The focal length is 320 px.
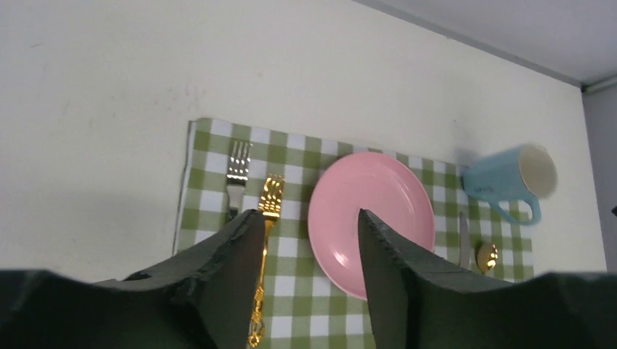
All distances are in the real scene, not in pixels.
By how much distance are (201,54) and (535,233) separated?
0.645 metres

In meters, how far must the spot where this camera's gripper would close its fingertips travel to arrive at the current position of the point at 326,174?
0.280

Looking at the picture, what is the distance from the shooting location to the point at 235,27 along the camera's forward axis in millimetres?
459

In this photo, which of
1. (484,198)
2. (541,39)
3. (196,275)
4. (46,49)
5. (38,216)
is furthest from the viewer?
(541,39)

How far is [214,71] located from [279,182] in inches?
6.84

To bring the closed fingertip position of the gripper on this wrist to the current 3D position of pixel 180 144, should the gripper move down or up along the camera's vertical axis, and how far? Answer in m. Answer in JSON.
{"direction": "up", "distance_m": 0.050}

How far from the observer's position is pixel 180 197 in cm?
38.4

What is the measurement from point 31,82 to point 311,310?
0.421 metres

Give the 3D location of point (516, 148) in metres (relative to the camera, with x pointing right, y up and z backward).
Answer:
(0.286, 0.029, -0.449)

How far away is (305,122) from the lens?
45.8 centimetres

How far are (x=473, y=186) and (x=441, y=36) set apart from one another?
305mm

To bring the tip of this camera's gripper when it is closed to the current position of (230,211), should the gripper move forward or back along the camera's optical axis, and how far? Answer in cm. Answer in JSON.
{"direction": "forward", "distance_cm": 23.8}

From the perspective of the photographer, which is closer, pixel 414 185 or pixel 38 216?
pixel 38 216

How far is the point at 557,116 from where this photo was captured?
0.690 meters

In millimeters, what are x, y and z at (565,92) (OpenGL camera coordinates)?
(577, 174, -725)

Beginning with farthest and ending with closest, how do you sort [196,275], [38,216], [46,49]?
[46,49] > [38,216] > [196,275]

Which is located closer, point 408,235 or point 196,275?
point 196,275

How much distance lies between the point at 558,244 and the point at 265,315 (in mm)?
570

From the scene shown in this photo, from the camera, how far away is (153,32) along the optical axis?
16.38 inches

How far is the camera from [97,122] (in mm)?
367

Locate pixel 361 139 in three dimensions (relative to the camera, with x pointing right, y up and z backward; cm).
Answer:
(7.3, 4.6, -48.3)

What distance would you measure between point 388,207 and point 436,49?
1.099ft

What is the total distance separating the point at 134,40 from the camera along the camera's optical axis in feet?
1.330

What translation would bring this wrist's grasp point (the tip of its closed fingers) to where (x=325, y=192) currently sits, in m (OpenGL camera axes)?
(0.017, -0.012, -0.285)

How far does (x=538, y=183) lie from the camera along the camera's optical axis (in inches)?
17.12

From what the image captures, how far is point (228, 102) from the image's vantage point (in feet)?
1.395
